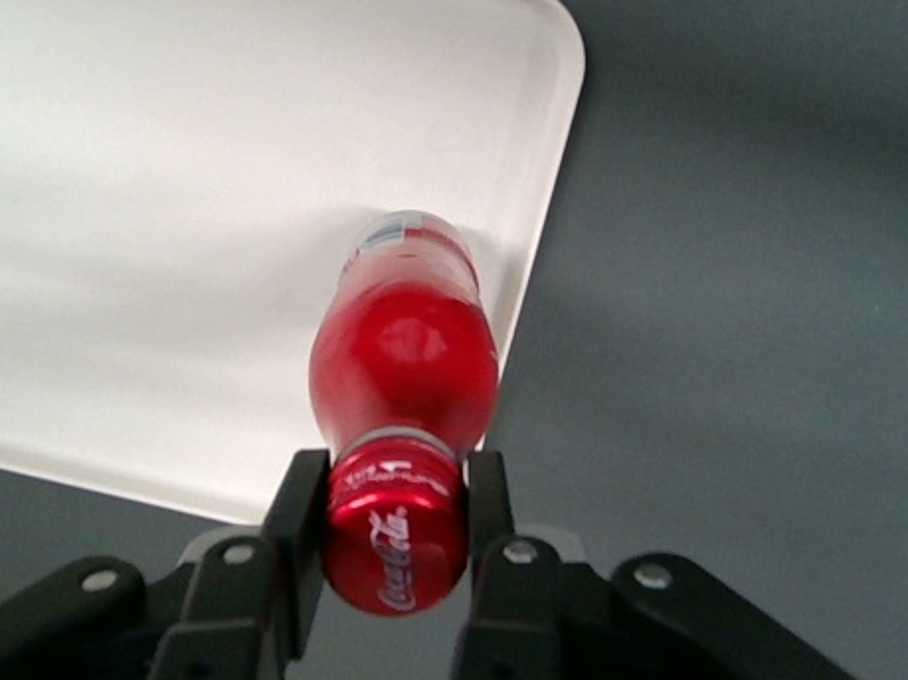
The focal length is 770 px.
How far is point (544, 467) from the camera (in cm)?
36.2
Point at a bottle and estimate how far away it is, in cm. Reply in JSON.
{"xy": [402, 360], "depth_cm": 17.3}
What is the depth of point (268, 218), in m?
0.343
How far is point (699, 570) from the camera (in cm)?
10.3
